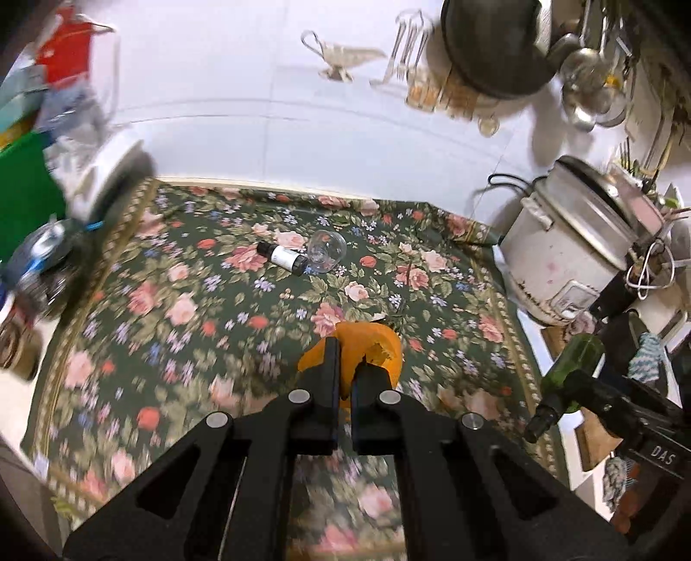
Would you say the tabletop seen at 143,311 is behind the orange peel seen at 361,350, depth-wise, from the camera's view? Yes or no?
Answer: Yes
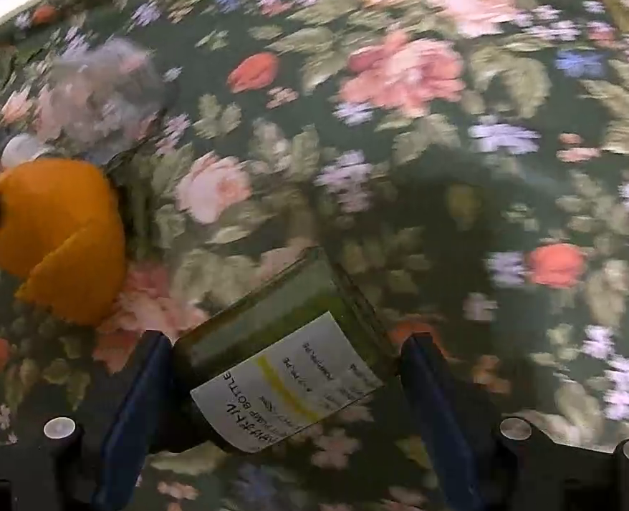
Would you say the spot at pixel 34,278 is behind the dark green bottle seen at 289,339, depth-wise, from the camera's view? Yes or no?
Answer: Yes
